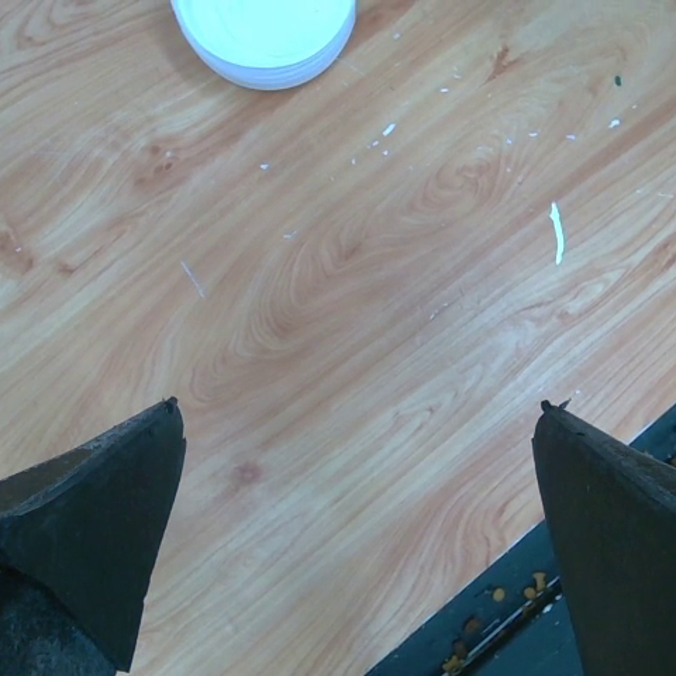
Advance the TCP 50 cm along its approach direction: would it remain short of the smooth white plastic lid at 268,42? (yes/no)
No.
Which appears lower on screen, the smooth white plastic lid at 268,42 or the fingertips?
The fingertips.
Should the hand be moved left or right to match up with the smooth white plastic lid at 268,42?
left
